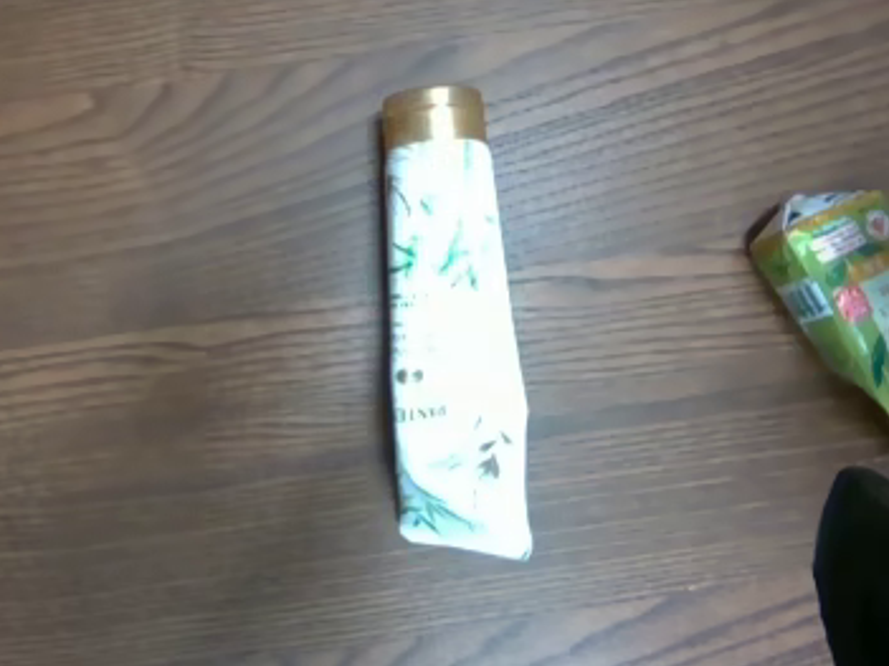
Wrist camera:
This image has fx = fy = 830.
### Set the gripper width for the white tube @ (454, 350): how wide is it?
Roughly 5.3 centimetres.

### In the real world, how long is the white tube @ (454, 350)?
Roughly 20.2 centimetres.

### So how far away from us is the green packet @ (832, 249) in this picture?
Roughly 36.7 centimetres.

